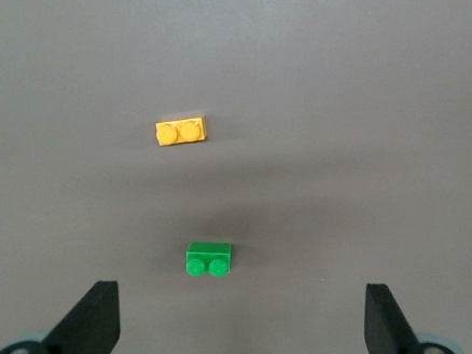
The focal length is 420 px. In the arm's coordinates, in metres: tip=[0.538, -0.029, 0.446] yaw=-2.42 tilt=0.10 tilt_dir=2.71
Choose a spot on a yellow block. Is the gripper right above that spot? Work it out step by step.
Yellow block: at (186, 130)
Going straight down, the gripper lands at: (250, 121)
Offset right in the picture ~ -0.086 m
Offset up in the picture ~ -0.002 m
Picture right, in the arm's axes = (cos(yaw), sin(yaw)) = (cos(-2.42), sin(-2.42)) = (-0.751, -0.661)
Picture up, in the arm's axes = (-sin(yaw), cos(yaw)) = (0.661, -0.751)
Move = offset right * picture right + offset up * picture up = -0.086 * (-0.751, -0.661) + (-0.002) * (0.661, -0.751) = (0.063, 0.058) m
Target = tip + move = (0.538, -0.029) + (0.063, 0.058) = (0.601, 0.029) m
Length of the move = sqrt(0.063**2 + 0.058**2) = 0.086 m
Lined up (within 0.02 m)? 0.086 >= 0.02, so no
